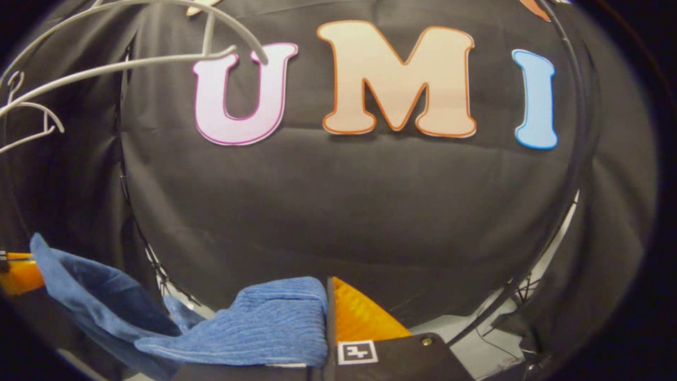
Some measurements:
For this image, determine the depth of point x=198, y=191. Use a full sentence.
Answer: The camera's distance to point x=198, y=191 comes out to 592mm.
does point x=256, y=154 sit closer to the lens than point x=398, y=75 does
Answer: no
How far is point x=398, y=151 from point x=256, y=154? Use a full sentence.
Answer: Taking depth into account, point x=398, y=151 and point x=256, y=154 are 349mm apart.
